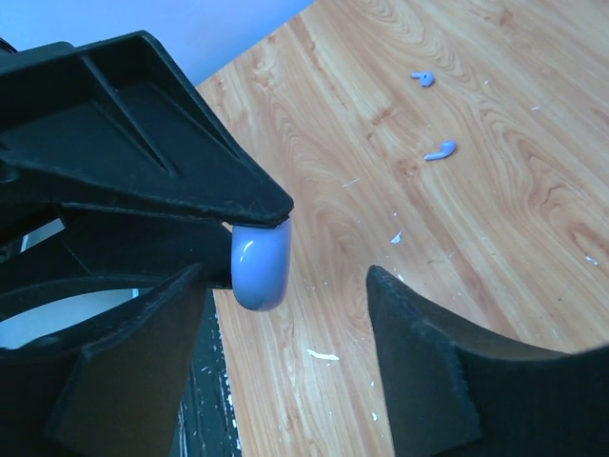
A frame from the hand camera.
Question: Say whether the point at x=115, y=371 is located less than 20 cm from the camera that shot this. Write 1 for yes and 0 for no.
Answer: 1

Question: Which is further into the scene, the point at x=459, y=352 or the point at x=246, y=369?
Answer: The point at x=246, y=369

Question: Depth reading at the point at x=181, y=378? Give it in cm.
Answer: Roughly 11.7 cm

